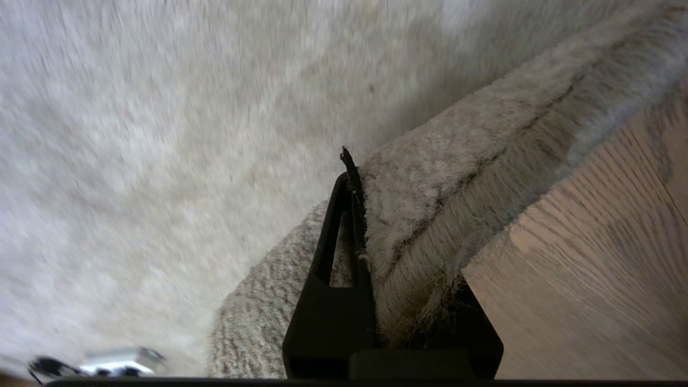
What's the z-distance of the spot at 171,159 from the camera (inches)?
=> That's 12.5 inches.
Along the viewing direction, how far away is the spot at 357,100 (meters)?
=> About 0.255 meters from the camera.
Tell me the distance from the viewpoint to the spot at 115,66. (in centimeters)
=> Maybe 25.1 centimeters.
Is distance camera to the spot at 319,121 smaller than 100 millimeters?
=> no
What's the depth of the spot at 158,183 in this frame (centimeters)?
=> Somewhere near 34.5 centimeters.
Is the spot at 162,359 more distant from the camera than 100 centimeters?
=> no
